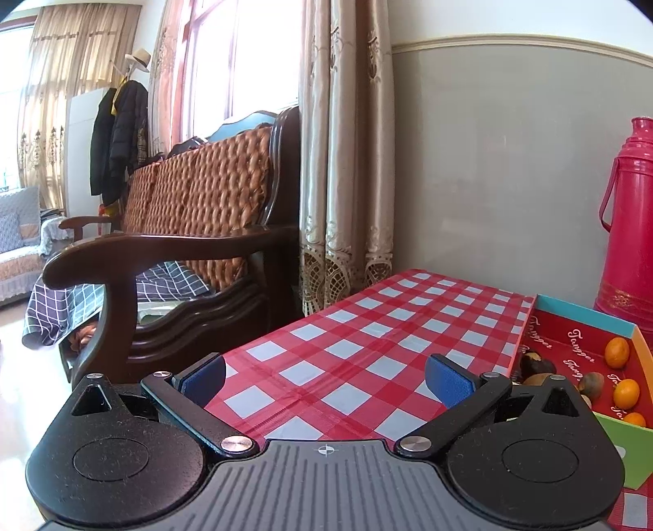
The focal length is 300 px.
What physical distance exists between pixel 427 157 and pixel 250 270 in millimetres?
500

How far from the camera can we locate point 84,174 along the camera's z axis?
161.7 cm

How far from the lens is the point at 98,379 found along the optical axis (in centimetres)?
7.6

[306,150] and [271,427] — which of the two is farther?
[306,150]

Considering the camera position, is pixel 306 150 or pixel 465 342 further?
pixel 306 150

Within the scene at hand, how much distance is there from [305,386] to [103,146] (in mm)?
2194

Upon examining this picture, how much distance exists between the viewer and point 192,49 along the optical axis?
1.300 meters

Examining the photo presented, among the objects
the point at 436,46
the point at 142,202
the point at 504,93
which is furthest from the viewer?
the point at 142,202

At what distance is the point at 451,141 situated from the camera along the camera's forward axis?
0.557 metres

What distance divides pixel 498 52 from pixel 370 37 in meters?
0.284

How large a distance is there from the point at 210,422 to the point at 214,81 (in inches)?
64.15

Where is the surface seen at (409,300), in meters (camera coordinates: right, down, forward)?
(0.132, 0.029, 0.465)

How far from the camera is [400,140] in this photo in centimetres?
63.4

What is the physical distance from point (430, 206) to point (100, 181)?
206.4 cm

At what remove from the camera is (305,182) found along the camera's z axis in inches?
25.76

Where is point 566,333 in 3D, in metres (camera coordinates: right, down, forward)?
(0.321, 0.069, 0.308)

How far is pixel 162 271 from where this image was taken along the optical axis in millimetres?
904

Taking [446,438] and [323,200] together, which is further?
[323,200]

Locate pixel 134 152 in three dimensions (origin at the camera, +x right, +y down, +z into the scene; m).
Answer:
(-1.239, -0.839, 1.552)

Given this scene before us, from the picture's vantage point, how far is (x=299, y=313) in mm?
780

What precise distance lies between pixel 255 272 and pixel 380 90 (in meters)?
0.516

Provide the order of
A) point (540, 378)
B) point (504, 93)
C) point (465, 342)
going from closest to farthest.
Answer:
point (540, 378)
point (465, 342)
point (504, 93)

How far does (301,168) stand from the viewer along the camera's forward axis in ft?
2.193
